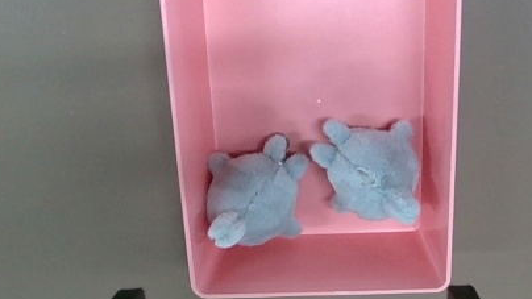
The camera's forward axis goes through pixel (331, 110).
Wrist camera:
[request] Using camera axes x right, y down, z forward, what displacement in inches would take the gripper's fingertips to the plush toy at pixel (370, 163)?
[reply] (1.9, -0.3, 12.9)
